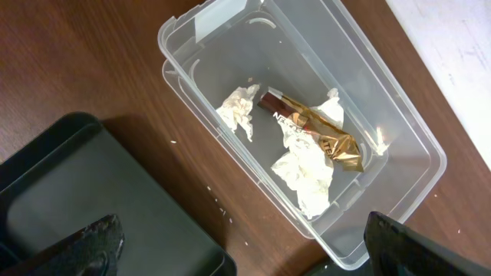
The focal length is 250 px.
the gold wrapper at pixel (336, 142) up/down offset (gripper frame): 7.6 centimetres down
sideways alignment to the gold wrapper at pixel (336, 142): 11.9 centimetres to the right
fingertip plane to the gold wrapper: 22.3 centimetres
